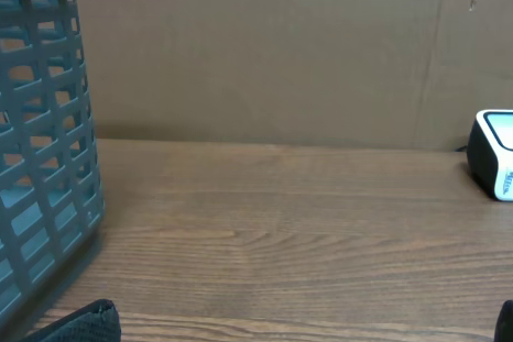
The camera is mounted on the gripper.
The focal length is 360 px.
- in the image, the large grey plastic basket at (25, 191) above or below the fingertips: above
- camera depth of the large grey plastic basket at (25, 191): 258 mm
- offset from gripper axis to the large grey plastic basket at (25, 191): 201 mm to the left and 40 mm down
